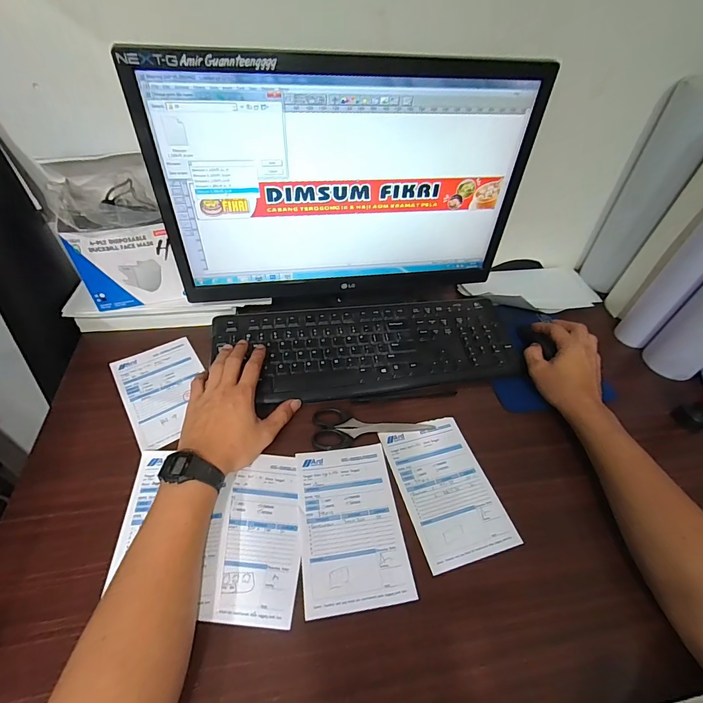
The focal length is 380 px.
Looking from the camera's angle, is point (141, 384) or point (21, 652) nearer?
point (21, 652)

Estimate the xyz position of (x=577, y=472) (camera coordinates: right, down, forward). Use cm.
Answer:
(27.4, 14.6, 45.4)

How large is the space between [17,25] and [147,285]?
282 mm

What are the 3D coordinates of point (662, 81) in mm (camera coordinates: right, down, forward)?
(437, -381, 528)

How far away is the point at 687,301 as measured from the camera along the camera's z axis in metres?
0.528

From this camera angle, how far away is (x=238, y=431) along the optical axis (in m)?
0.422

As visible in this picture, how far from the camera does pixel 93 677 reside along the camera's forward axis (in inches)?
9.98

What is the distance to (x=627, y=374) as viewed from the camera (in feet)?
2.036

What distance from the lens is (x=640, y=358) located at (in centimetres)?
60.2

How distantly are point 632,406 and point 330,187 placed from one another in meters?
0.563

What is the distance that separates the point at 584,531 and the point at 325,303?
45.8 centimetres

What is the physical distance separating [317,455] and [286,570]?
0.405 feet

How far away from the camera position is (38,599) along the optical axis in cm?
33.4

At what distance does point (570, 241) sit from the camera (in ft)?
2.412

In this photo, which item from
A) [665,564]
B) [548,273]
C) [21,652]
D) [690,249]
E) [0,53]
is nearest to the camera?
[21,652]

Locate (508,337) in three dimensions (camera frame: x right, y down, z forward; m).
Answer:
(0.242, -0.022, 0.578)

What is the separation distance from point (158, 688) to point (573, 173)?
2.911ft

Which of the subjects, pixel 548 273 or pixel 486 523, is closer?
pixel 486 523

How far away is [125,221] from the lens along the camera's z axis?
43.7cm

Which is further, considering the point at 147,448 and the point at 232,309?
the point at 232,309

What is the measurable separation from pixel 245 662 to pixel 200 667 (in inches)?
1.41

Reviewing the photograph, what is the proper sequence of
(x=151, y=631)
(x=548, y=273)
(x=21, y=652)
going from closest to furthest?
(x=151, y=631)
(x=21, y=652)
(x=548, y=273)

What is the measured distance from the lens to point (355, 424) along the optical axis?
0.478 m
